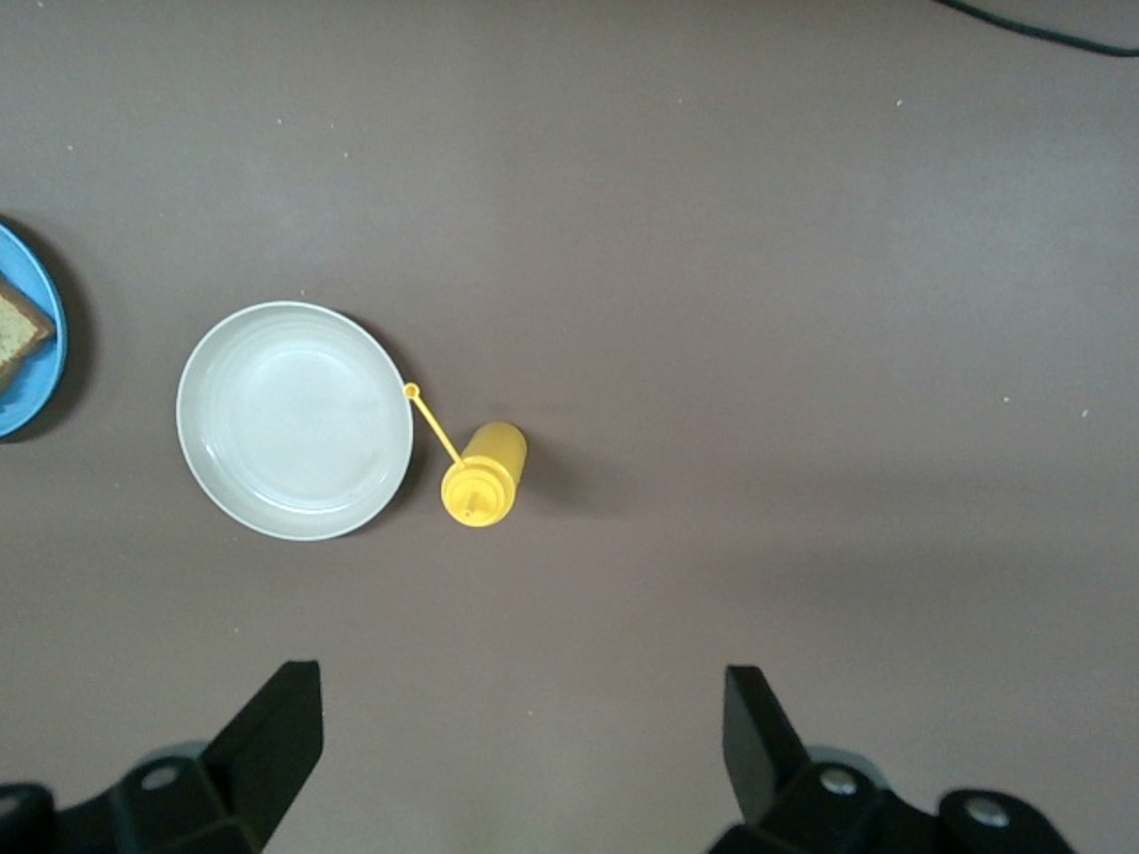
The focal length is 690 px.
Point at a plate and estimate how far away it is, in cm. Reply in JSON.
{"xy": [294, 410], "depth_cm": 58.1}
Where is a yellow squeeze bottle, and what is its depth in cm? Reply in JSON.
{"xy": [481, 481], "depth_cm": 43.5}
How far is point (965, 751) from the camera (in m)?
0.615
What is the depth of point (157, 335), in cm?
58.1
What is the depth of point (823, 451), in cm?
57.3
